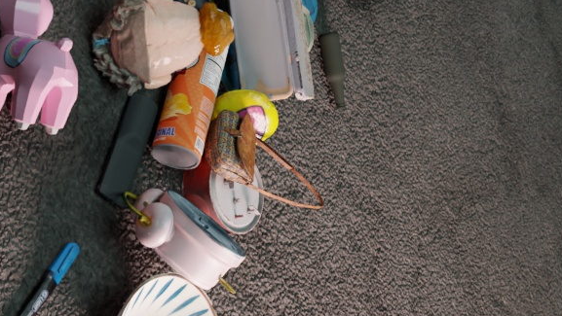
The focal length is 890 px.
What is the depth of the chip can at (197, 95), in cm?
115.0
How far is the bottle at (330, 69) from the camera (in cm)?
143.8
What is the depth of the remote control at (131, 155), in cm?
107.0
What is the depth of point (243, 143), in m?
1.12
